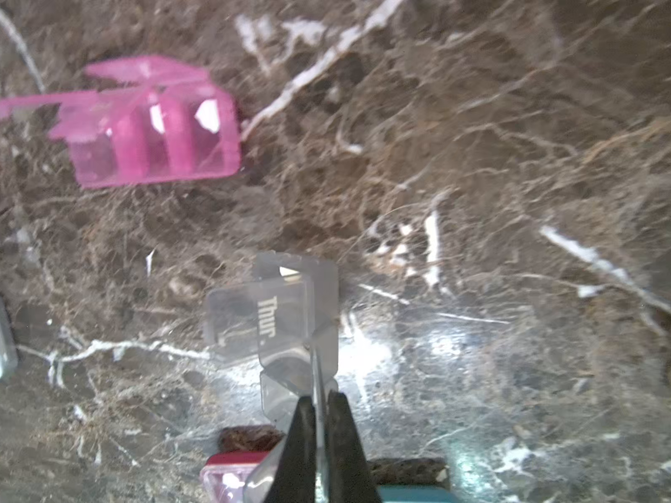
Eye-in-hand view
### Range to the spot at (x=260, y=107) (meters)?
about 0.145 meters

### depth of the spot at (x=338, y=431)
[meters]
about 0.076 meters

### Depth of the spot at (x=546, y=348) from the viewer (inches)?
about 6.6 inches

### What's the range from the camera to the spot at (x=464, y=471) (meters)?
about 0.197 meters

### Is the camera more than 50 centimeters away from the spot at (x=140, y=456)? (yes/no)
no

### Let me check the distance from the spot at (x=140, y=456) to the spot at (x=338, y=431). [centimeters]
about 24.8 centimeters

